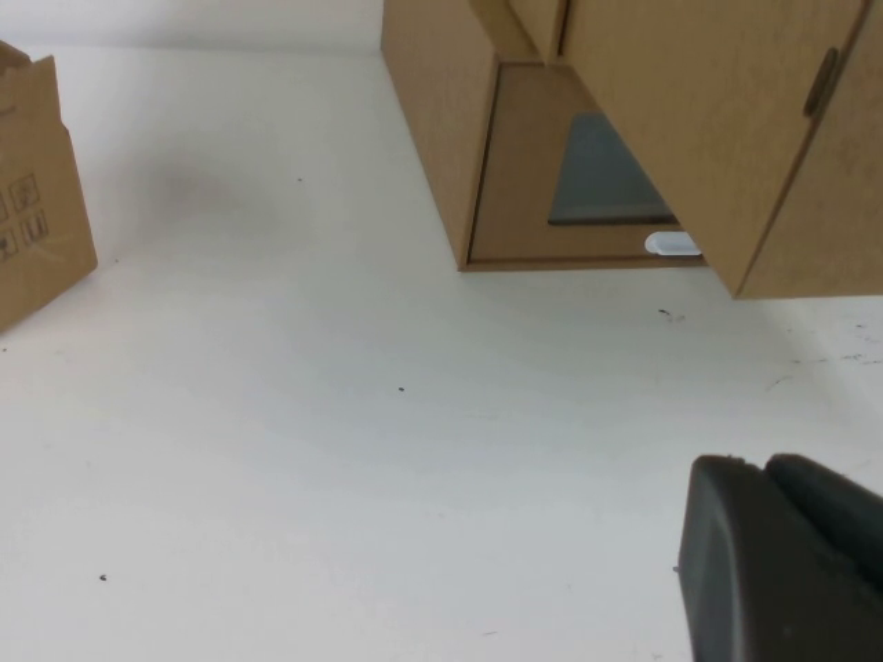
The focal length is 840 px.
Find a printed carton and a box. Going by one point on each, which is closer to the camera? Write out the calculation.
Printed carton: at (35, 193), depth ~ 42.4 cm
Box: at (690, 112), depth ~ 31.7 cm
Compare the depths: 31.7 < 42.4
Closer: box
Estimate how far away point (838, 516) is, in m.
0.091
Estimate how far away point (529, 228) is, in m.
0.517
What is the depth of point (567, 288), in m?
0.529
